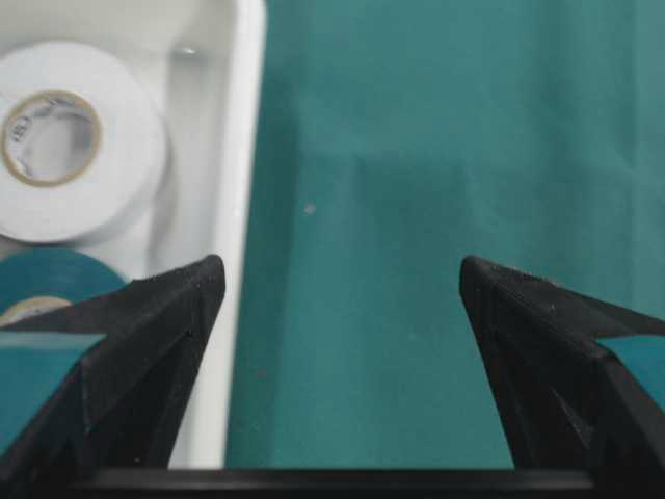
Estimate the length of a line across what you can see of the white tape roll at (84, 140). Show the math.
Actual size ≈ 7.2 cm
Opposite edges: (83, 45), (83, 235)
Size in pixels = 235 - 45 = 190 px
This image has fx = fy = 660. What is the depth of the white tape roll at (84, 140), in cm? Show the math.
Depth = focal length × actual size / size in pixels = 660 × 7.2 / 190 = 25.0 cm
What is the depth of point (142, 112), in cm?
24.6
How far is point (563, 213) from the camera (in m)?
0.259
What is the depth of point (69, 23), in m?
0.260
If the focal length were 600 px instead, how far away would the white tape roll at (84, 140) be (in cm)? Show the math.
Depth = focal length × actual size / size in pixels = 600 × 7.2 / 190 = 22.7 cm
